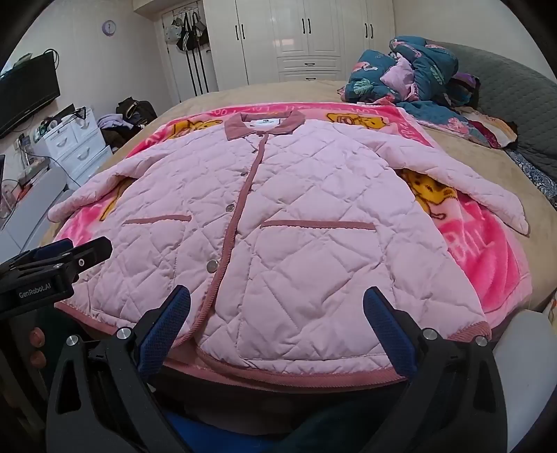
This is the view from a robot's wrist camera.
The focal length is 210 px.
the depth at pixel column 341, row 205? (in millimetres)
Maybe 280 millimetres.
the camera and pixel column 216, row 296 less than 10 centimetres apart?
No
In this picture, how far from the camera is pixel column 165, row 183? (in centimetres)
Looks like 39.0 centimetres.
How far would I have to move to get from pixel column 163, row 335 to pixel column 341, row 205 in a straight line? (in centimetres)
My estimate is 25.8 centimetres.
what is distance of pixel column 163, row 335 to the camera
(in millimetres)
Looks like 75 millimetres.
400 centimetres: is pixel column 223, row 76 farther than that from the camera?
No
